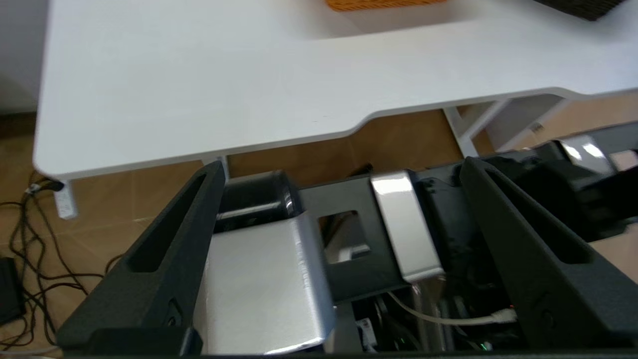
### in the picture how much farther away the white table leg at (463, 134) is than point (558, 34)
Give it in mm. Answer in JSON.
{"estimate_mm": 643}

### in the picture how much farther away the brown floor at (398, 139) is than point (140, 40)
Give it in mm. Answer in JSON.
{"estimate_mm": 829}

### in the picture how much farther away point (68, 203) is than point (356, 33)
Give it in mm. Answer in JSON.
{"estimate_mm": 541}

